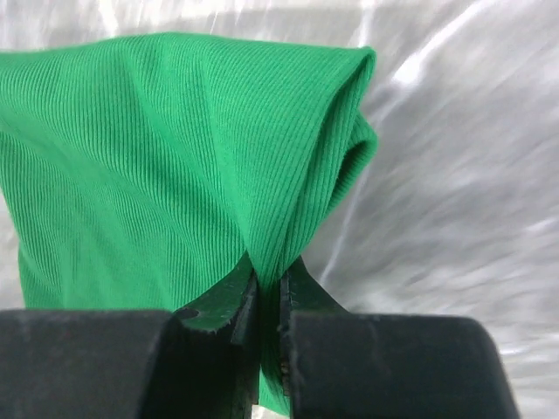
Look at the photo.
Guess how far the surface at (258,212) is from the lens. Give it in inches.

4.8

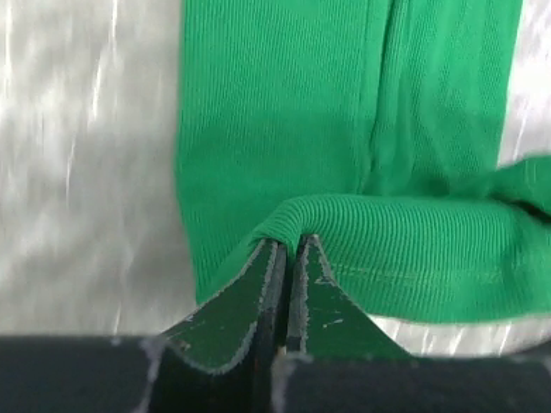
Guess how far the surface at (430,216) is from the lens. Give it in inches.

7.3

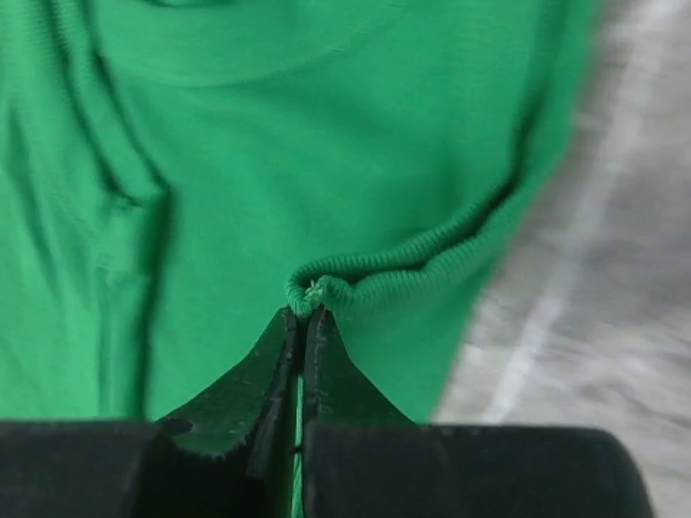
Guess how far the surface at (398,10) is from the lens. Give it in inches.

6.3

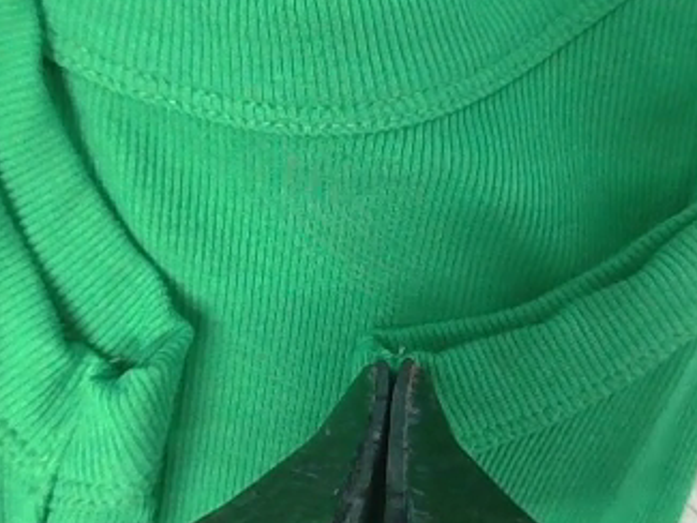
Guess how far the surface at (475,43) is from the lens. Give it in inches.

5.7

